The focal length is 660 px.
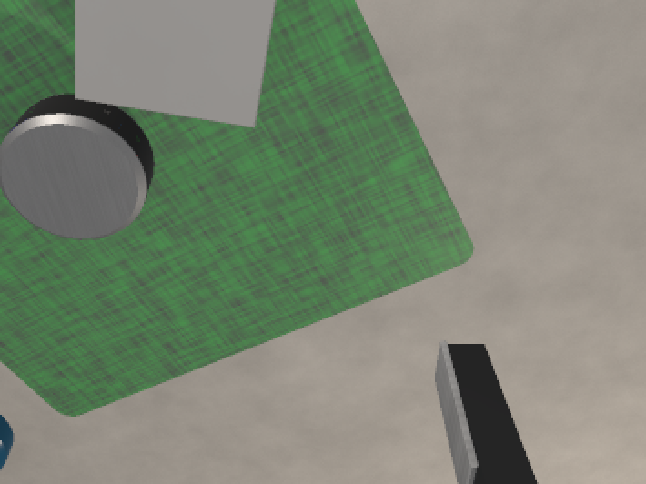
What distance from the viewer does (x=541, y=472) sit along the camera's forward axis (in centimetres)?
61.3

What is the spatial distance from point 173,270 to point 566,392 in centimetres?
32.8

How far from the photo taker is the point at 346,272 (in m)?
0.47

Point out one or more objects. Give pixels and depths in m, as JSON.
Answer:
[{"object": "can", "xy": [75, 168], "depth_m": 0.367}, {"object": "box", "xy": [171, 26], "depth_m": 0.309}]

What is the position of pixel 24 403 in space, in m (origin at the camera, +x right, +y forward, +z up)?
(-0.241, 0.535, -0.130)

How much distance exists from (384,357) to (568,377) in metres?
0.15

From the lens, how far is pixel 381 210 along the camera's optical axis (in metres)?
0.44

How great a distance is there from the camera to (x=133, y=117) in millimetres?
388

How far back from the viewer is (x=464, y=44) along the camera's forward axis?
1.216ft

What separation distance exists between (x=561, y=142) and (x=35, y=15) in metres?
0.32

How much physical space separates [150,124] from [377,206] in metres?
0.15

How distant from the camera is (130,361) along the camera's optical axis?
510mm

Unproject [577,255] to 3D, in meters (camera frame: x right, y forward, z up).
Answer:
(0.175, 0.465, -0.009)

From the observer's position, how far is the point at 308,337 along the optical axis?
1.649 ft

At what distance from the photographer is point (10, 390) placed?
0.53m
